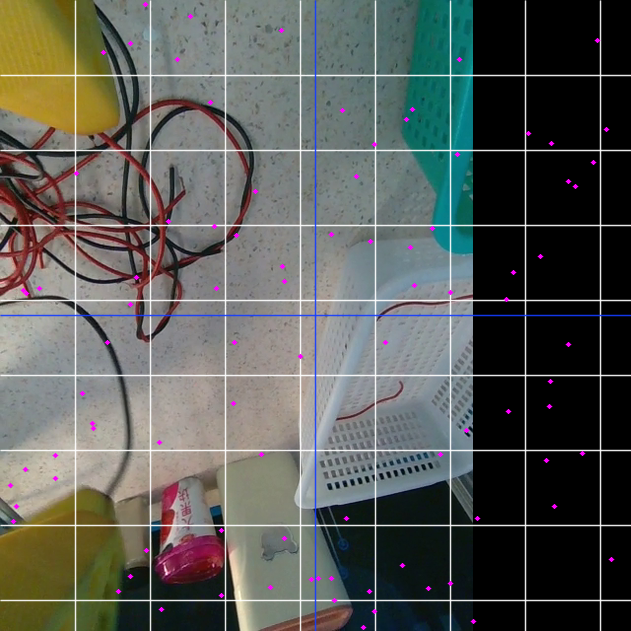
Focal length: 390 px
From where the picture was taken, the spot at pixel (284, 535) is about 47.8 centimetres away.
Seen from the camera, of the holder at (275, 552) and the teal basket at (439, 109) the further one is the holder.
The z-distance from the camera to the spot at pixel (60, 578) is 7.1 centimetres.
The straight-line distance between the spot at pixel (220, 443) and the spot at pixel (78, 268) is 31.7 centimetres.
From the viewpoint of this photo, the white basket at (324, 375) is 38.1 centimetres away.
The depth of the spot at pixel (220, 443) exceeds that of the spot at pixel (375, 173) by 21.0 centimetres.
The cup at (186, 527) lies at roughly 49.8 centimetres from the camera.
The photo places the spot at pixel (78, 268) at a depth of 30.5 centimetres.
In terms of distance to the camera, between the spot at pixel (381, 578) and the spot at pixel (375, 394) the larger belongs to the spot at pixel (381, 578).
